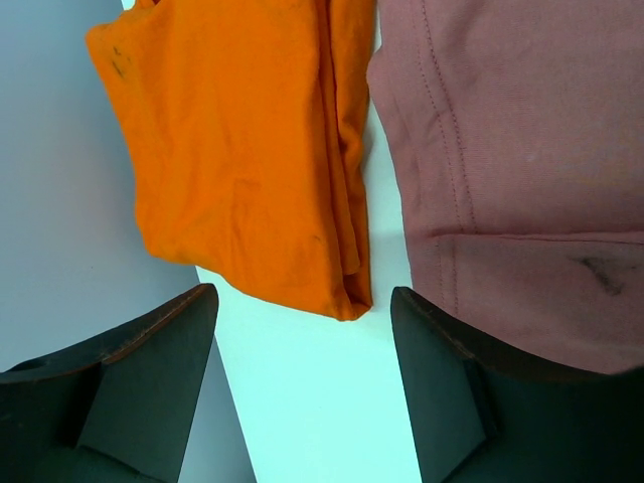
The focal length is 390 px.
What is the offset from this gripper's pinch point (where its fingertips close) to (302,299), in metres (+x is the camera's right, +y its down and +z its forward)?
(-0.003, 0.012, 0.075)

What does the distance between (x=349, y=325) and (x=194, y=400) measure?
0.13m

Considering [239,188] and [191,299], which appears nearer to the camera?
[191,299]

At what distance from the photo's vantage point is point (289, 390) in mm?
310

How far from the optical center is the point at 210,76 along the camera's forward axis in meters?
0.24

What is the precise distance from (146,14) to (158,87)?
0.151 feet

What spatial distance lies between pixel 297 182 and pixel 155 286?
0.880ft

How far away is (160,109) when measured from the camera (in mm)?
295

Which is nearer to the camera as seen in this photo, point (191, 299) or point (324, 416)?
point (191, 299)

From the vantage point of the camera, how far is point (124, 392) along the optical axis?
80 mm

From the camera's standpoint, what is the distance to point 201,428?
16.84 inches

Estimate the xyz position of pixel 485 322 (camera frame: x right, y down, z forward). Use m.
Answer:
(0.072, 0.032, 0.169)

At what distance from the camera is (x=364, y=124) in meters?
0.19

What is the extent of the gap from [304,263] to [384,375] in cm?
8.3

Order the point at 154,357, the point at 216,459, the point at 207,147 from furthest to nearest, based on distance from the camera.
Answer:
the point at 216,459 > the point at 207,147 > the point at 154,357

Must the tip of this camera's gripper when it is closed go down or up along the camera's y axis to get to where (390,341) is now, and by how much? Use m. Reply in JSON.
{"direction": "down", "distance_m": 0.035}

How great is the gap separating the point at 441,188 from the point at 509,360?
104 millimetres

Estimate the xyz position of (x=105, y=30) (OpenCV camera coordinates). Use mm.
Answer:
(-160, -164, 293)

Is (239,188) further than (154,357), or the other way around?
(239,188)

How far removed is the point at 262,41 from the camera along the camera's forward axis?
7.54 inches

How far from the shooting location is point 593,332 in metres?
0.14

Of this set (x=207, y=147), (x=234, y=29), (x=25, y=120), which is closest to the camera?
(x=234, y=29)

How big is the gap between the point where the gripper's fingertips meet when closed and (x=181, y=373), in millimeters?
53

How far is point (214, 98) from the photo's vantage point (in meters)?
0.24

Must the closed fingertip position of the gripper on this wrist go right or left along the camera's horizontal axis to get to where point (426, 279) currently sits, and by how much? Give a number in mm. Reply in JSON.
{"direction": "right", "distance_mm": 56}

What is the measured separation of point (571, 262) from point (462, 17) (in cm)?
9.6

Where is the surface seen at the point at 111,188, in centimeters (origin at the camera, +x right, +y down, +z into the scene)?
(-19.9, -5.7, 37.5)
